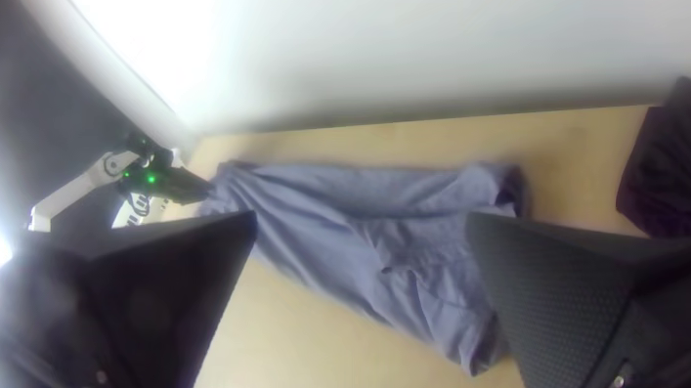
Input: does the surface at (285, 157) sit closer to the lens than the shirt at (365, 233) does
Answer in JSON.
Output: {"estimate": false}
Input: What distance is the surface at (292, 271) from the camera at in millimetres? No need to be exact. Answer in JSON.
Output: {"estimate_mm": 508}
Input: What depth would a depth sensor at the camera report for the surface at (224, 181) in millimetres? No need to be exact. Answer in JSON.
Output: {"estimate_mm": 705}
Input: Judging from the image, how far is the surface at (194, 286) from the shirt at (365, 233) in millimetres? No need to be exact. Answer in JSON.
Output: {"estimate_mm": 385}
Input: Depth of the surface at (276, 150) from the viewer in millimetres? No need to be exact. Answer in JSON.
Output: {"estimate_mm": 691}
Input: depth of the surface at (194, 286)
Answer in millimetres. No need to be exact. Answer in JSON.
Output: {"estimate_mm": 77}
